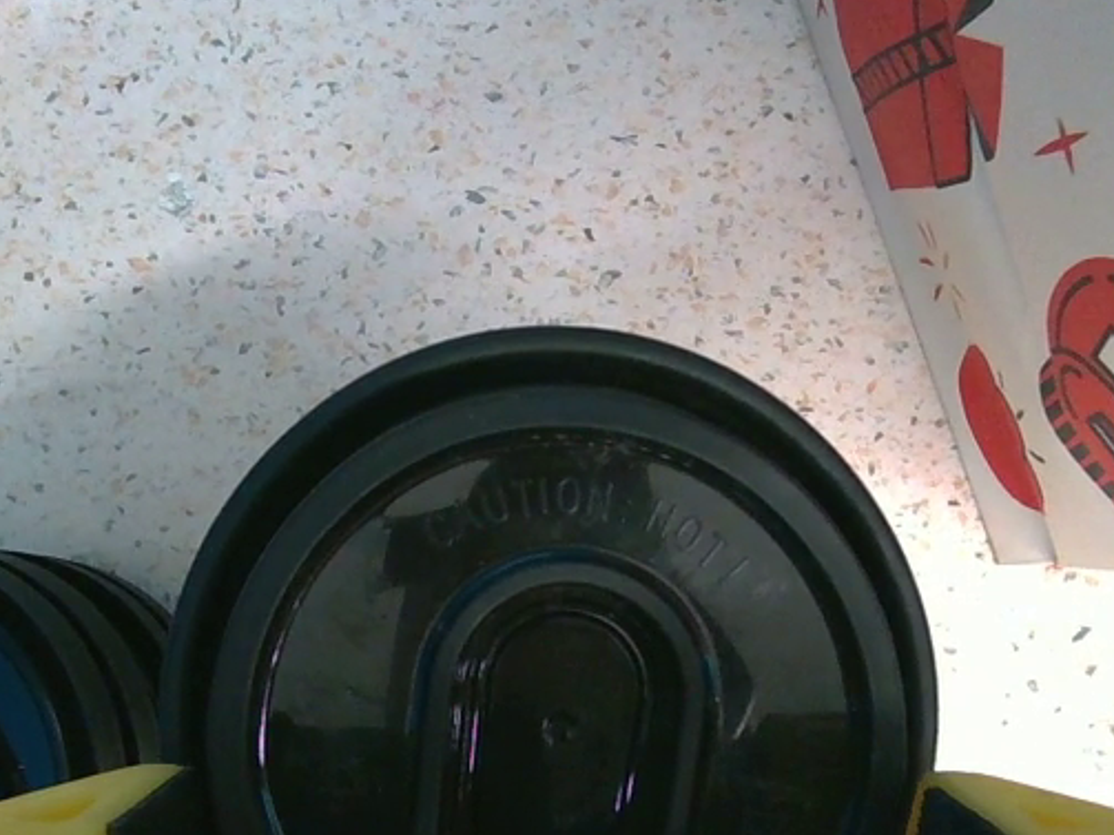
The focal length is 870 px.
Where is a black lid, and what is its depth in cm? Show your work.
Location: (548, 692)
Endpoints: (164, 681), (931, 675)
Apparent size = sqrt((931 - 164)**2 + (681 - 675)**2) = 767 px
Real size ~ 8.6 cm
Depth = focal length * real size / apparent size = 870 * 8.6 / 767 = 9.8 cm
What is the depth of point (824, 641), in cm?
9.7
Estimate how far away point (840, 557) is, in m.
0.096
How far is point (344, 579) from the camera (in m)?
0.096
